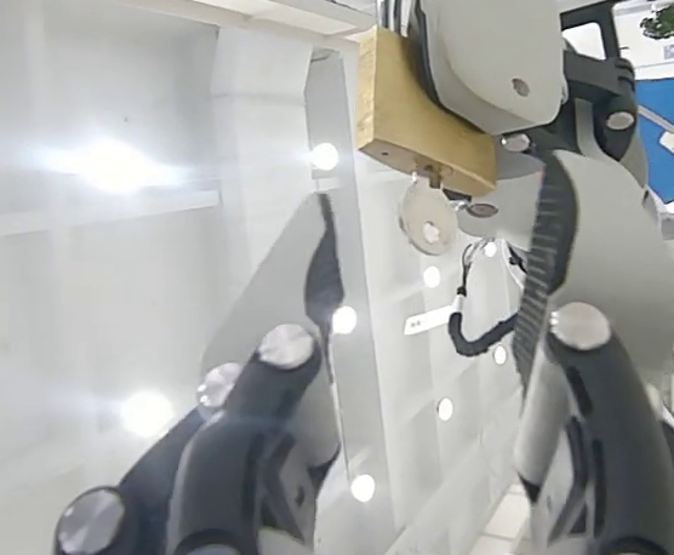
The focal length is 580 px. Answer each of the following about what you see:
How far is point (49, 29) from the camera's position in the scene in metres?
3.10

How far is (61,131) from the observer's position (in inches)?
127.15

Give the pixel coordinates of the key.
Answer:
(427, 218)

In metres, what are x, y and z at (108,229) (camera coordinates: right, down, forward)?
(-1.335, -0.295, 3.488)

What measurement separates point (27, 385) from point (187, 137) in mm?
1716

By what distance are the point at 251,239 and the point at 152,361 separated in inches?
41.86

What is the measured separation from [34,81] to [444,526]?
5476 mm

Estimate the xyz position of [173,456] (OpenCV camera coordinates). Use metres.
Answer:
(-0.021, 0.022, 0.079)

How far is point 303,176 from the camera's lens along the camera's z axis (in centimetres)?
452.8

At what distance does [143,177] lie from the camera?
11.842ft

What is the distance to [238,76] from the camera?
399.0 centimetres

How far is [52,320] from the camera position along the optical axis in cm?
332.2

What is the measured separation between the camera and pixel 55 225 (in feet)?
10.72

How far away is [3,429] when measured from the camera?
3206 mm

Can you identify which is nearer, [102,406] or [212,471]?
[212,471]

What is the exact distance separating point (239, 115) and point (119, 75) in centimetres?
88.6

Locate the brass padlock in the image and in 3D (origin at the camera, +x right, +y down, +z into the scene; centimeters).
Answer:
[413,109], at (1.9, -4.2, 14.0)

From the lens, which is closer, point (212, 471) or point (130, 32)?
point (212, 471)
